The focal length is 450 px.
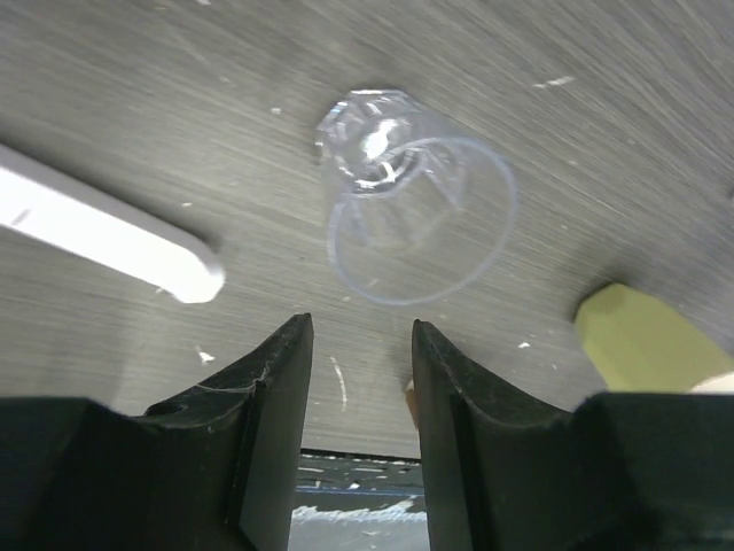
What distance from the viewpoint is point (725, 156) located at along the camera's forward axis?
32.6cm

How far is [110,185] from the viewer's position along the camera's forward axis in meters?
0.233

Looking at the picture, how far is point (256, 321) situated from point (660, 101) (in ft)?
0.998

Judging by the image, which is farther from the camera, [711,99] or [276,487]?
[711,99]

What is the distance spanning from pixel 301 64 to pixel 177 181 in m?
0.091

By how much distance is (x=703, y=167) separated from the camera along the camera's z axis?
328 mm

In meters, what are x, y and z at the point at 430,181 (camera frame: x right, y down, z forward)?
(0.039, -0.059, 0.279)

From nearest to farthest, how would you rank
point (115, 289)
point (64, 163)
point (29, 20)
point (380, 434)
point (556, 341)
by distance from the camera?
point (29, 20)
point (64, 163)
point (115, 289)
point (556, 341)
point (380, 434)

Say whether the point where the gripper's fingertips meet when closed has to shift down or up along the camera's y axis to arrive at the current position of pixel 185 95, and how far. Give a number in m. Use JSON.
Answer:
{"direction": "up", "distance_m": 0.105}

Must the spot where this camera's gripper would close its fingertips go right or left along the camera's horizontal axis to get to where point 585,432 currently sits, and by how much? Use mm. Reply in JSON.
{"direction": "right", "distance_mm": 22}

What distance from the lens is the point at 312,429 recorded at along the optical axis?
420 mm

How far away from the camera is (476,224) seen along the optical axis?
31.0 centimetres

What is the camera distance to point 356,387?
0.395 meters

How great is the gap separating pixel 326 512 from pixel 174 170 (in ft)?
1.476

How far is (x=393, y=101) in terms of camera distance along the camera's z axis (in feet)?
0.792

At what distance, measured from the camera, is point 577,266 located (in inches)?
14.32

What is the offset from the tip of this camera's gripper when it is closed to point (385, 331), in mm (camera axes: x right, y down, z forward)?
(17, 26, 208)

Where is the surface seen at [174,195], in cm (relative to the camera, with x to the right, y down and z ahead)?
(-10.6, -4.5, 24.5)

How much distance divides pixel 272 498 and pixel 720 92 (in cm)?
36.1

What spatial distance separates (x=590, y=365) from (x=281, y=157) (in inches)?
15.52

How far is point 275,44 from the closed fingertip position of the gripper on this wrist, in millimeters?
147

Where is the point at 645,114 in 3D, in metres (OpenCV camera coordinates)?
(0.179, -0.105, 0.286)

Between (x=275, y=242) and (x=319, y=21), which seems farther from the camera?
(x=275, y=242)

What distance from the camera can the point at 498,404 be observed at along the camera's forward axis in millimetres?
78

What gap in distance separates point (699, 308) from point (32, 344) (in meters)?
0.578

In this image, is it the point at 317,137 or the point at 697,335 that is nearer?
the point at 317,137

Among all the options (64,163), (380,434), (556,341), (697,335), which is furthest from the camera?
(380,434)
